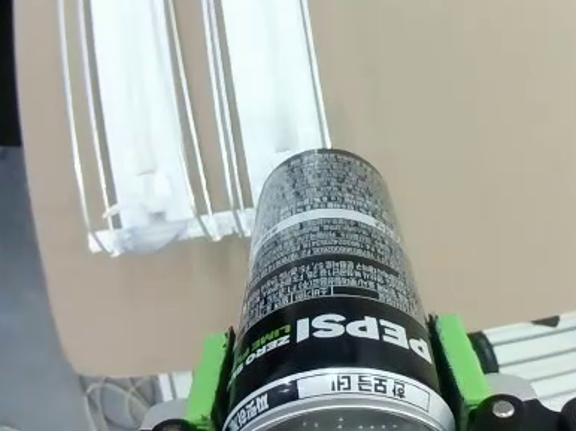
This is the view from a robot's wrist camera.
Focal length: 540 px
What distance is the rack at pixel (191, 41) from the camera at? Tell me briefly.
Estimated at 17.3 in.
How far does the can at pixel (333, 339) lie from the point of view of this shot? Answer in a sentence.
It's roughly 4.5 in from the lens.
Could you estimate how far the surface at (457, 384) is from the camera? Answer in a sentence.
It's roughly 4.5 in from the lens.
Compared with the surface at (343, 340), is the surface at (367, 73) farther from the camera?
yep
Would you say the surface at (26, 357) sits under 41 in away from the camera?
nope
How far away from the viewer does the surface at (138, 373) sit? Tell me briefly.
18.9 in from the camera.
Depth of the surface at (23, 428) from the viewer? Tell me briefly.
58.3 in, roughly.
